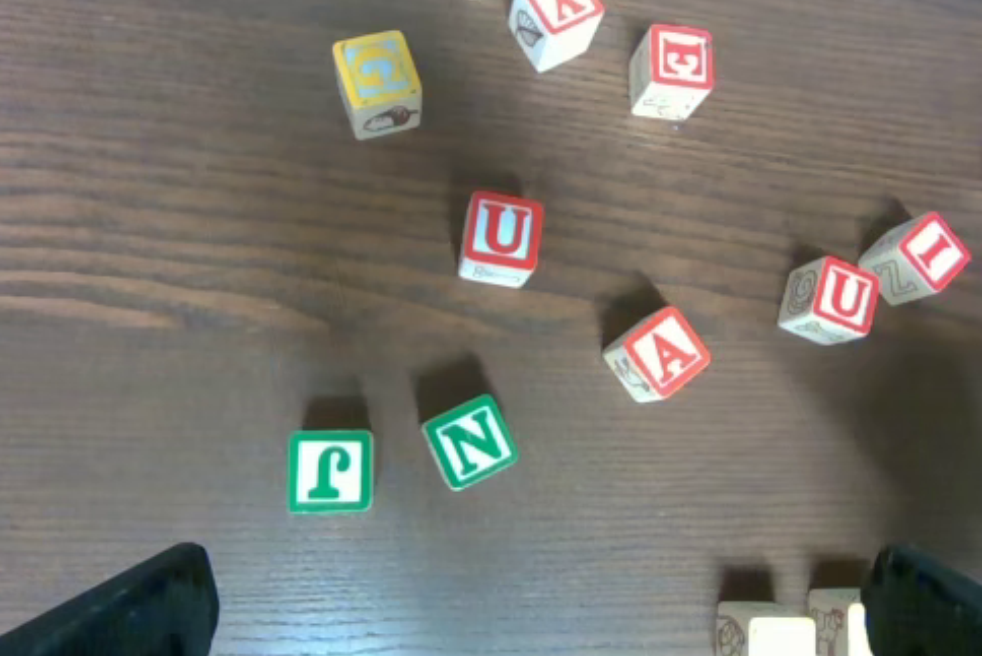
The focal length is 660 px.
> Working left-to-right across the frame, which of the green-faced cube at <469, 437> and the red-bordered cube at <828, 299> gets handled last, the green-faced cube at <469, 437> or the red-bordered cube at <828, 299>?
the red-bordered cube
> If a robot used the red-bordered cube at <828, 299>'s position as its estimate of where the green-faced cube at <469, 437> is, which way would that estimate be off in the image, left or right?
right
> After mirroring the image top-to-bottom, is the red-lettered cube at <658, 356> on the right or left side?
right
